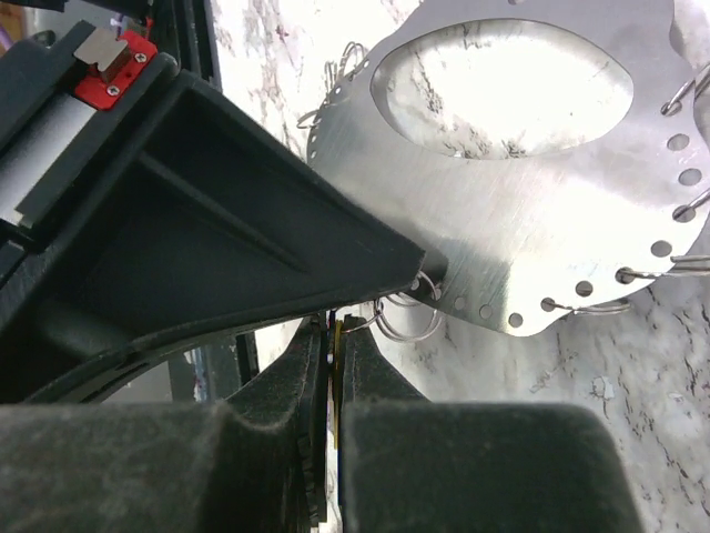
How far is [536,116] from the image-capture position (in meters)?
0.16

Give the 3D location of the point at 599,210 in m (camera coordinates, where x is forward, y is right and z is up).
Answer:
(0.138, 0.077, 0.019)

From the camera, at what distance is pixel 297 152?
0.26 meters

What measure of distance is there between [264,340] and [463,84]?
199mm

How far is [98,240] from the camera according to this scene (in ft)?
0.32

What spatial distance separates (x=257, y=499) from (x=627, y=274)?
0.408 ft

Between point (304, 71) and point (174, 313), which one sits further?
point (304, 71)

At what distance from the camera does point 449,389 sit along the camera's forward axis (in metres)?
0.19

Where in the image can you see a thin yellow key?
[335,368]

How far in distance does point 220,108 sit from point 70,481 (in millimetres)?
93

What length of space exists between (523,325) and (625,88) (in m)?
0.08

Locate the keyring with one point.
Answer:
(434, 324)

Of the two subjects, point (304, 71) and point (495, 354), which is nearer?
point (495, 354)

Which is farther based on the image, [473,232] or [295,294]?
[473,232]

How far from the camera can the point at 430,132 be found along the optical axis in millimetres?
189

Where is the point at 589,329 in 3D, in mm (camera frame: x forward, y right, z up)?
(147, 79, -20)

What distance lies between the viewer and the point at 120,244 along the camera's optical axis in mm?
105

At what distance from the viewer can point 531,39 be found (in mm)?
156

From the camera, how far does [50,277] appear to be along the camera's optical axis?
8.8 centimetres
